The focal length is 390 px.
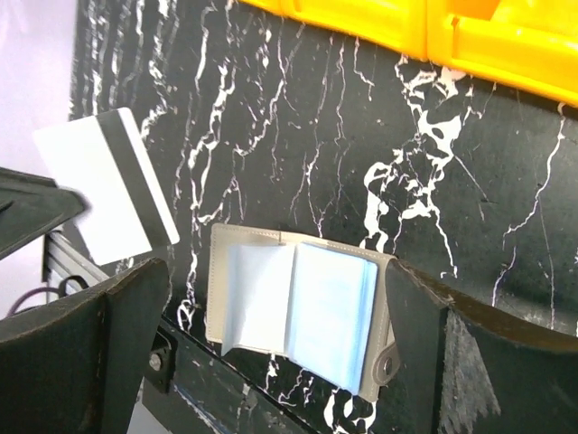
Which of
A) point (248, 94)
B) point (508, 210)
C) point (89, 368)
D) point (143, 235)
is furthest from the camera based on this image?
point (248, 94)

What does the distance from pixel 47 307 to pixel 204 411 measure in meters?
0.365

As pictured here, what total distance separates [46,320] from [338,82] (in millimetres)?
255

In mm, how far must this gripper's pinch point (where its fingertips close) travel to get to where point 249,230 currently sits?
172

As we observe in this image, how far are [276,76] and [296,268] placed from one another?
161mm

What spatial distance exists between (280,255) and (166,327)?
220mm

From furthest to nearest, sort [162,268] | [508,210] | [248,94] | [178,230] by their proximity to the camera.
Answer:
[178,230] > [248,94] > [508,210] > [162,268]

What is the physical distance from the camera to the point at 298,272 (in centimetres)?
30.8

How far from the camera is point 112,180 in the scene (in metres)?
0.227

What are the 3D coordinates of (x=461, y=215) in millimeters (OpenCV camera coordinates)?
(104, -1, 233)

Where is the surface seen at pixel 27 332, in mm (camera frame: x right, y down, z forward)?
(-52, 23, 77)

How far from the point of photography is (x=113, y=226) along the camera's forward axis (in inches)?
9.26

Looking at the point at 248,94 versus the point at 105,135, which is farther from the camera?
the point at 248,94

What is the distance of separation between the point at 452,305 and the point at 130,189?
193mm

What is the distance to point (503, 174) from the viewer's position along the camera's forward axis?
0.217 metres

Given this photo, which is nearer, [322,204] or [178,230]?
[322,204]

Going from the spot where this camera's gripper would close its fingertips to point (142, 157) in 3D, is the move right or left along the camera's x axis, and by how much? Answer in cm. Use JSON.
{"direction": "left", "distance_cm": 7.8}

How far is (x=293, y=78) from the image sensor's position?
1.045ft

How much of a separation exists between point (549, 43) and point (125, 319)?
195 mm

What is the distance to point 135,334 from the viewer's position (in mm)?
119

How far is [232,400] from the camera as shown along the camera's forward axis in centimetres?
38.1

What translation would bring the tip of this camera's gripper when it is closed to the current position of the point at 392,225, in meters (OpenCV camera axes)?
(0.076, -0.013, 0.114)

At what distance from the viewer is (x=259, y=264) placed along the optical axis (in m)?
0.317

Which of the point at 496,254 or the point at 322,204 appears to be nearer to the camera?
the point at 496,254

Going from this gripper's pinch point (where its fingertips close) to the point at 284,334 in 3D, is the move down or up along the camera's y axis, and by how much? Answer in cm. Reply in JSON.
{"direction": "down", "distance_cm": 7.5}

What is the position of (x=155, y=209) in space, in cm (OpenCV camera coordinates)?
(-8.0, -0.5, 23.5)

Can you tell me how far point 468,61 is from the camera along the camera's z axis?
0.195 m
